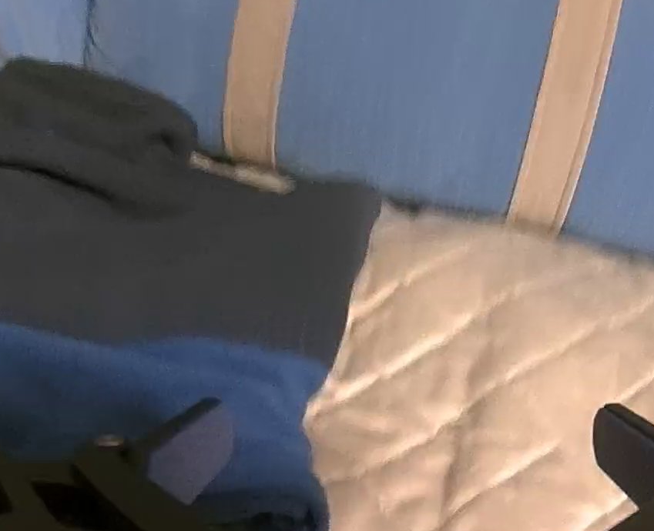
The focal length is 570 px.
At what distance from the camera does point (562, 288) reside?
0.337 meters

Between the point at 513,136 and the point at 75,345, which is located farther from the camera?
the point at 513,136

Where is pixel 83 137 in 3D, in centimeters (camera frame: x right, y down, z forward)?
(-18.0, -9.2, 38.7)

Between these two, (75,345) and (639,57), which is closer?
(75,345)

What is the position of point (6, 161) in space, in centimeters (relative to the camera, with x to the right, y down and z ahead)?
(-24.7, -7.7, 38.5)

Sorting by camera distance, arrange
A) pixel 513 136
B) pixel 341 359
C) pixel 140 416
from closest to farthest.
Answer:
pixel 140 416
pixel 341 359
pixel 513 136

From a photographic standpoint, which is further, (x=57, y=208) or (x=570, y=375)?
(x=57, y=208)

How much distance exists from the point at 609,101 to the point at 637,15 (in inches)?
2.44

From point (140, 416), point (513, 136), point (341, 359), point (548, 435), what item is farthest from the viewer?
point (513, 136)

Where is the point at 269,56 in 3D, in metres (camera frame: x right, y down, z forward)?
(-0.044, -0.146, 0.385)

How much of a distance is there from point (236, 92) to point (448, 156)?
0.160 meters

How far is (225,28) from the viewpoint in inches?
15.23

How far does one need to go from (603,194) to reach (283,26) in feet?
0.821

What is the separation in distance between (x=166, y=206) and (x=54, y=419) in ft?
0.612

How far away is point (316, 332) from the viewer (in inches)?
10.78

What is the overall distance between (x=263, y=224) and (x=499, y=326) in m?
0.141

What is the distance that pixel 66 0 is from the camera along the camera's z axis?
422 mm

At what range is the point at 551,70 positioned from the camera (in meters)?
0.335

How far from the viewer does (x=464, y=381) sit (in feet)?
0.949

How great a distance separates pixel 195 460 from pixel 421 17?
1.058ft

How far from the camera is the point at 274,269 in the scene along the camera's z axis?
0.282 m

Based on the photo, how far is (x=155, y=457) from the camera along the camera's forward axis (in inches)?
3.75

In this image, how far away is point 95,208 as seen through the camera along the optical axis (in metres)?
0.360
